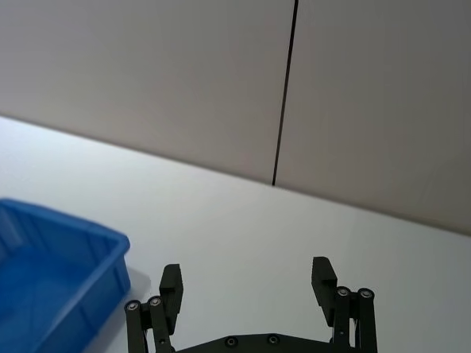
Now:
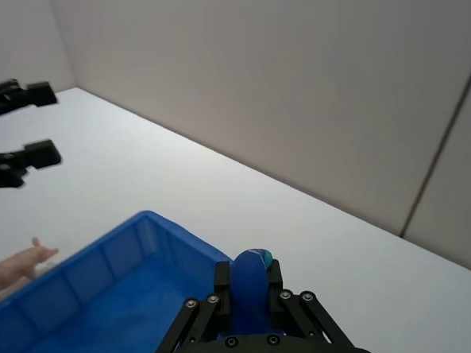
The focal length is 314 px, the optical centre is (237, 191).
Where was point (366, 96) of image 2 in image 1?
[216, 58]
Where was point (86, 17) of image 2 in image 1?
out of view
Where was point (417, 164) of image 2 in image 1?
[270, 115]
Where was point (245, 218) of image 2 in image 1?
[124, 194]
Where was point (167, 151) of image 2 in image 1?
[28, 144]
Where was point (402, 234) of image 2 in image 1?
[273, 182]
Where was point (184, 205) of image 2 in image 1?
[55, 194]
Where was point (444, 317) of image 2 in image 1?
[309, 238]
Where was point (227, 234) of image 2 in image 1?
[107, 213]
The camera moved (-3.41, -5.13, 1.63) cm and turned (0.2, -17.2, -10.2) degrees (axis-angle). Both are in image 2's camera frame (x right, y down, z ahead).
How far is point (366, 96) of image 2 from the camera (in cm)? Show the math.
Same point in image 1: (216, 58)
Lens distortion: small
With the camera's turn undone = (216, 58) rotated by (-0.2, 17.2, 10.2) degrees = (336, 61)
Parallax in y = 61 - 96 = -35 px
Pixels from centre = 61 - 191 = -130 px
Depth = (focal length × move down - pixels from centre × move ahead) / parallax = (314 × (-5.13) - (-130) × 1.63) / (-35) = (-1610.82 - (-211.9)) / (-35) = -1398.92 / (-35) = 40.0 cm
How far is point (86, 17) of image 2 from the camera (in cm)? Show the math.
Same point in image 1: out of view, so can't triangulate
Depth ≈ 71.7 cm
